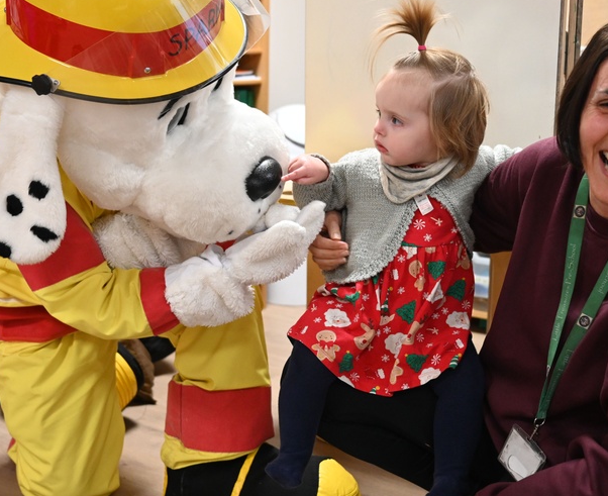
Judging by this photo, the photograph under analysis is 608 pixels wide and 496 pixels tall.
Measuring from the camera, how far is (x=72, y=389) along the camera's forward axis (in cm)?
182

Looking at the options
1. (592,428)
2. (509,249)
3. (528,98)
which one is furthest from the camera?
(528,98)

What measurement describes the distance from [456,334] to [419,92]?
404mm

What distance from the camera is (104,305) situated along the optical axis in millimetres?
1632

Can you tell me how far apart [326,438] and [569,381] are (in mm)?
524

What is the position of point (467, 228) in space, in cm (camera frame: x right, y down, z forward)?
(28, -3, 166)

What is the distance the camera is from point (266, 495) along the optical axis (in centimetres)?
173

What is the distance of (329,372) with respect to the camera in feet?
5.30

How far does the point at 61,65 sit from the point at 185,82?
0.62 ft

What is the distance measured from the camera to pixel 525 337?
1.51 meters

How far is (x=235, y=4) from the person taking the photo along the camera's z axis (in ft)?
5.49

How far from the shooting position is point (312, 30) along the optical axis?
7.22 ft

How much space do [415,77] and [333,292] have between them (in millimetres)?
385

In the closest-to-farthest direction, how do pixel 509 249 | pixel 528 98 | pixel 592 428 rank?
pixel 592 428 → pixel 509 249 → pixel 528 98

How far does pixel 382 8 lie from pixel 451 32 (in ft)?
0.54

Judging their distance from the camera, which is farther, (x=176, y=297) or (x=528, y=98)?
(x=528, y=98)

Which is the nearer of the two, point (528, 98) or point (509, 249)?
point (509, 249)

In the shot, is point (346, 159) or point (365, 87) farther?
point (365, 87)

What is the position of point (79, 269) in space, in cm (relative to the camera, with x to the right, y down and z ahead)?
(-38, 4, 163)

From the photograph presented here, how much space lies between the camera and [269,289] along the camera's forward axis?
3389 mm

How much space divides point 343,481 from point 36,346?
626 mm

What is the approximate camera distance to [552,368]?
143 centimetres

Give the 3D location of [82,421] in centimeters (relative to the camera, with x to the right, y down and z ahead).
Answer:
(-43, 33, 183)
